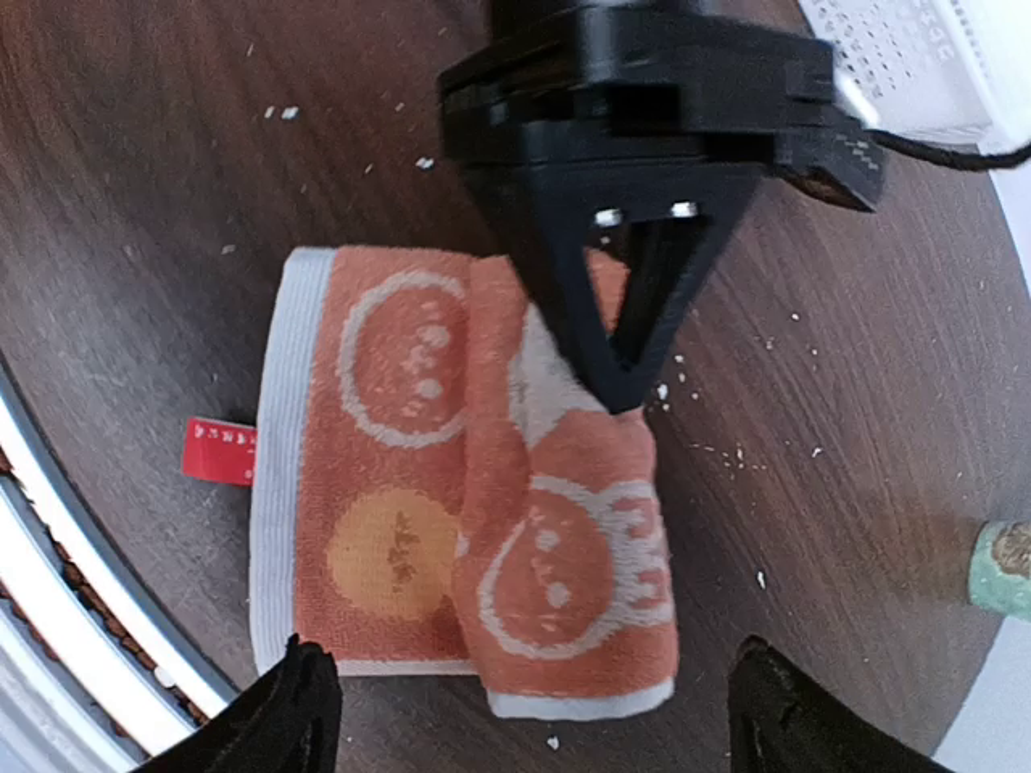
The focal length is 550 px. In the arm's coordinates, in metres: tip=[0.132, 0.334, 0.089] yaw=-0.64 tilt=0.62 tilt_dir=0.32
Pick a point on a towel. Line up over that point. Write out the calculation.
Towel: pixel (456, 519)
Where the gripper would land: (459, 600)
Error right in the picture ≈ 0.004 m
Error up in the picture ≈ 0.020 m
Picture right, in the arm's axes = (cos(yaw), sin(yaw)) = (cos(-0.64), sin(-0.64)) = (0.802, -0.597)
Picture up, in the arm's axes = (-sin(yaw), cos(yaw)) = (0.597, 0.802)
Move = error right × picture right + error up × picture up = 0.004 × (0.802, -0.597) + 0.020 × (0.597, 0.802) = (0.015, 0.014) m
Goal = tip + move = (0.132, 0.334) + (0.015, 0.014) = (0.147, 0.348) m
Length of the move = √(0.015² + 0.014²) = 0.021 m
Already lined up (within 0.02 m)? 0.021 ≥ 0.02, so no
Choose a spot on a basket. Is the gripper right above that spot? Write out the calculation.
Basket: pixel (943, 65)
Where the gripper would land: (459, 600)
Error right in the picture ≈ 0.235 m
Error up in the picture ≈ 0.224 m
Picture right, in the arm's axes = (cos(yaw), sin(yaw)) = (cos(-0.64), sin(-0.64)) = (0.802, -0.597)
Picture up, in the arm's axes = (-sin(yaw), cos(yaw)) = (0.597, 0.802)
Move = error right × picture right + error up × picture up = 0.235 × (0.802, -0.597) + 0.224 × (0.597, 0.802) = (0.322, 0.039) m
Goal = tip + move = (0.132, 0.334) + (0.322, 0.039) = (0.454, 0.373) m
Length of the move = √(0.322² + 0.039²) = 0.324 m
Lined up (within 0.02 m)? 0.324 ≥ 0.02, so no
